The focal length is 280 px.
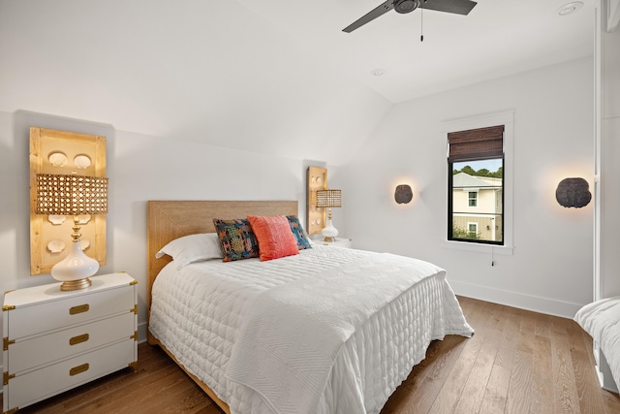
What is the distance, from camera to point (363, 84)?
354cm

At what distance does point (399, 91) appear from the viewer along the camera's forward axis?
3.78m

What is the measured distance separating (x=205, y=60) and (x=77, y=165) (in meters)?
1.28

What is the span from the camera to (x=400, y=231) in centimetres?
422

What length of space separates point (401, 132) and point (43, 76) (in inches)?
153

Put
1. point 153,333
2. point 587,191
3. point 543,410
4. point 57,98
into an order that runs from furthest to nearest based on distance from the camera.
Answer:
point 587,191
point 153,333
point 57,98
point 543,410

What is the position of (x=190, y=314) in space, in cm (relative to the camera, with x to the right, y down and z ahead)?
(-82, 73, 192)

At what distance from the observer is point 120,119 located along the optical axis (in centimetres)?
233

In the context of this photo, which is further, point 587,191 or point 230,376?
point 587,191

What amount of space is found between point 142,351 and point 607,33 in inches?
165

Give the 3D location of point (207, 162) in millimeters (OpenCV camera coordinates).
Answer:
(-1095, -477, 3020)

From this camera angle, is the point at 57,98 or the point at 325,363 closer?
the point at 325,363

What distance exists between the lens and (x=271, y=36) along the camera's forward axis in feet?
7.87

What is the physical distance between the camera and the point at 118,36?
1.89 metres

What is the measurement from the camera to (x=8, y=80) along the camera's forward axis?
178 centimetres

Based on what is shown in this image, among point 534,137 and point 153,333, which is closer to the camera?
point 153,333

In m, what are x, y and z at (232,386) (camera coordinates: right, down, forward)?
(-0.42, 0.96, 1.51)

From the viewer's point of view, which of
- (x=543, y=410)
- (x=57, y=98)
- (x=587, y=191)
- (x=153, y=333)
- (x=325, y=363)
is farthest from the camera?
(x=587, y=191)

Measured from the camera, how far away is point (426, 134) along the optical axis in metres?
3.93

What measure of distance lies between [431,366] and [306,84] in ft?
9.37

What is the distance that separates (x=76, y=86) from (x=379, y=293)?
252cm

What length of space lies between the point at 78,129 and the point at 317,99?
2.29 m

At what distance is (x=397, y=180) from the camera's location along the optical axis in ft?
13.9
